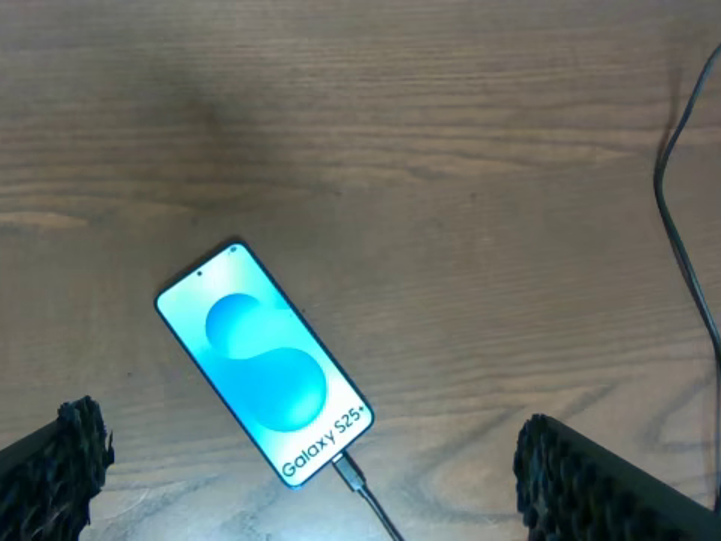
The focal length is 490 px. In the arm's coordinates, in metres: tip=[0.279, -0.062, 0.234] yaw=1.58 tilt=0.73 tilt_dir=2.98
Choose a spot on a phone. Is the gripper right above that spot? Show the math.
Phone: at (296, 403)
Going straight down, the gripper lands at: (255, 412)
Gap right in the image ≈ 0.026 m
Gap up in the image ≈ 0.006 m
Image right, in the arm's axes = (cos(yaw), sin(yaw)) = (cos(1.58), sin(1.58)) = (-0.009, 1.000)
Image up, in the arm's axes = (-sin(yaw), cos(yaw)) = (-1.000, -0.009)
Move = gap right · image right + gap up · image up = 0.026 · (-0.009, 1.000) + 0.006 · (-1.000, -0.009) = (-0.006, 0.026) m
Target = tip + move = (0.279, -0.062) + (-0.006, 0.026) = (0.273, -0.036) m
Length of the move = √((-0.006)² + 0.026²) = 0.027 m
Lined up (within 0.02 m)? 0.027 ≥ 0.02, so no
